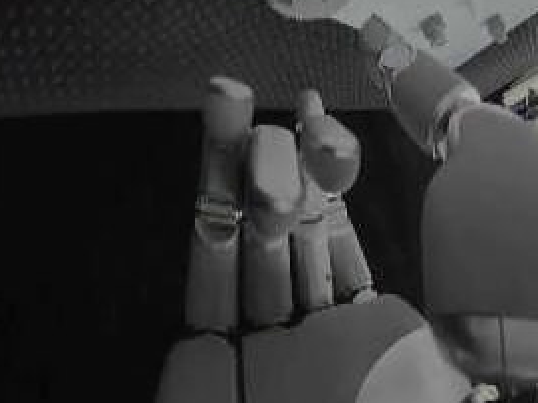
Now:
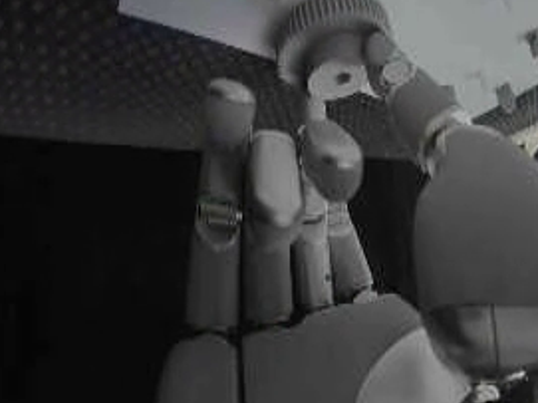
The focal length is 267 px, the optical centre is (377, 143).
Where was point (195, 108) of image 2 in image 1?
[192, 59]
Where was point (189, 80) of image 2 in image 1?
[185, 26]
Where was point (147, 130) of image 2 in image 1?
[148, 88]
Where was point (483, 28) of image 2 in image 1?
out of view
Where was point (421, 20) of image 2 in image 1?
out of view
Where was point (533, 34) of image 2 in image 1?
out of view
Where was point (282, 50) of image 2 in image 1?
out of view
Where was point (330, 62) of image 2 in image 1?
out of view
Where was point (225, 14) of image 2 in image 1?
out of view
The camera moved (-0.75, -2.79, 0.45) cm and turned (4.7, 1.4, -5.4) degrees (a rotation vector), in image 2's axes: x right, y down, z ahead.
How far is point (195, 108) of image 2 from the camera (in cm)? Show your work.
Same point in image 1: (192, 59)
Lens distortion: too large to triangulate
Depth by eye ~ 14.8 cm
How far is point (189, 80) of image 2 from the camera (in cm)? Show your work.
Same point in image 1: (185, 26)
Lens distortion: too large to triangulate
Depth by eye ~ 12.7 cm
